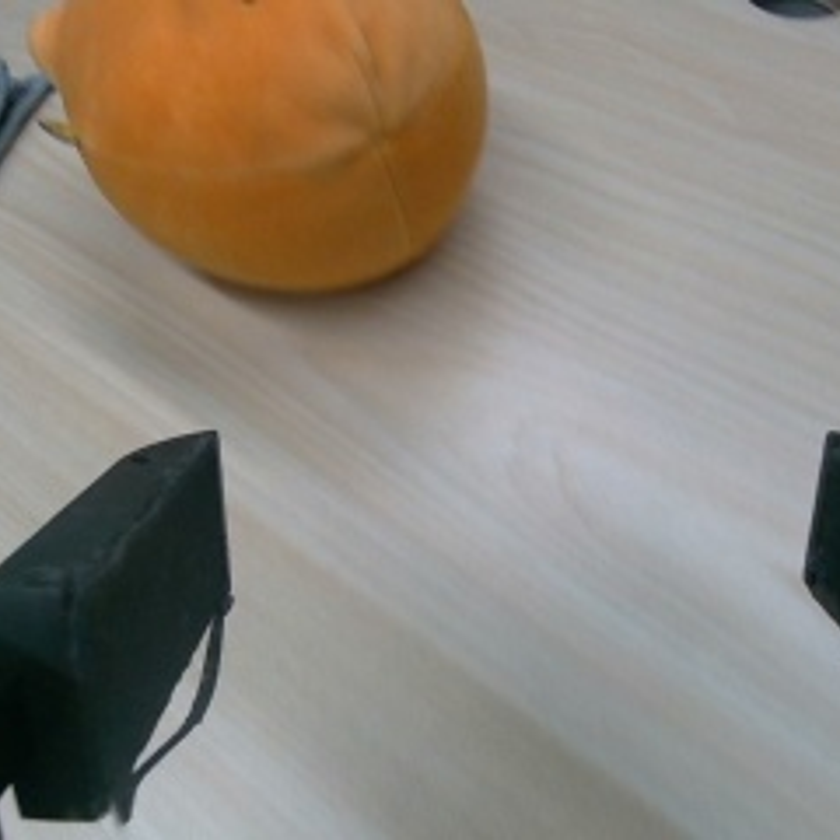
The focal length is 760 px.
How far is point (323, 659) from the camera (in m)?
0.200
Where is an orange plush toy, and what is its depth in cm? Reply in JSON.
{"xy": [278, 117], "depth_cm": 19.1}
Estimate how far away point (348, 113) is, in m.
0.193
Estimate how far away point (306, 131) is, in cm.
19.3
